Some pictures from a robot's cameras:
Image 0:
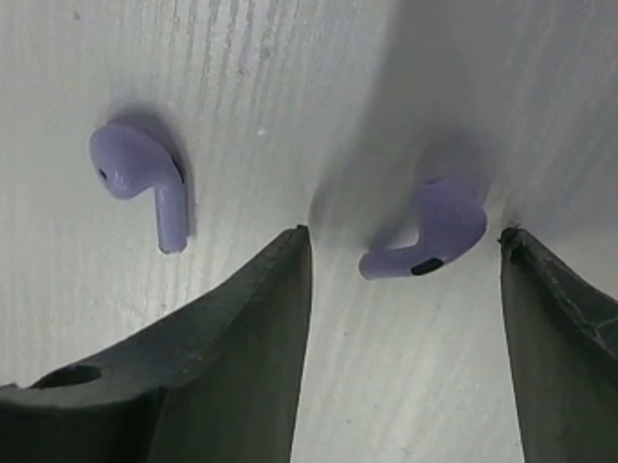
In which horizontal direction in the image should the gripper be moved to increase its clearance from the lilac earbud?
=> right
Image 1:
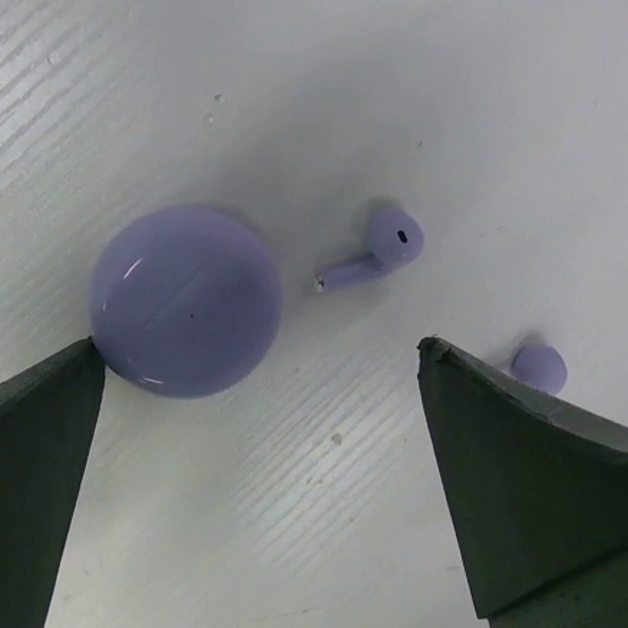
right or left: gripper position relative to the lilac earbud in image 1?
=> left
